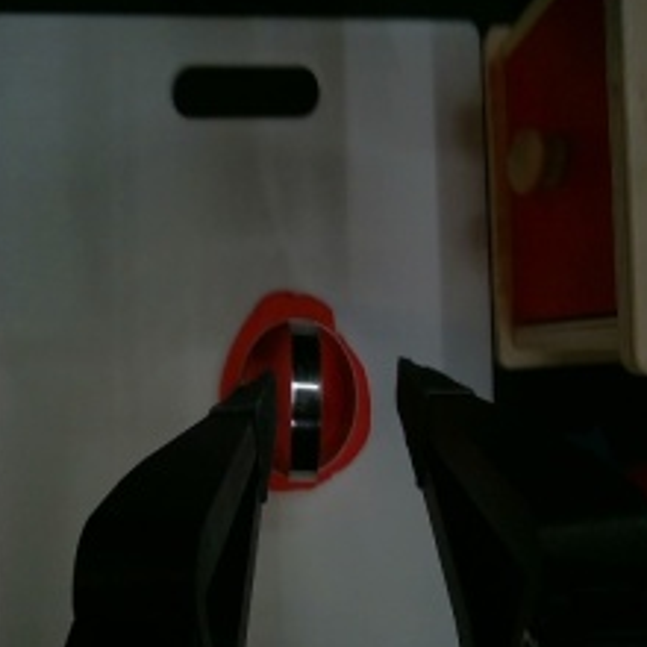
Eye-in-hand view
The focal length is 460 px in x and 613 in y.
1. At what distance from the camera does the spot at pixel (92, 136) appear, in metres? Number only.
0.249
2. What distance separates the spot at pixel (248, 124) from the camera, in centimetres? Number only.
26.1
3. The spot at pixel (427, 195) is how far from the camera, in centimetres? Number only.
27.4
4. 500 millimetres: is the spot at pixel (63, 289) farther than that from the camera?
nope
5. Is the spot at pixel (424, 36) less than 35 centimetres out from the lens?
yep
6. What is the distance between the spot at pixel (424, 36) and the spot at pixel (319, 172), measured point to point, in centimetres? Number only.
8.9
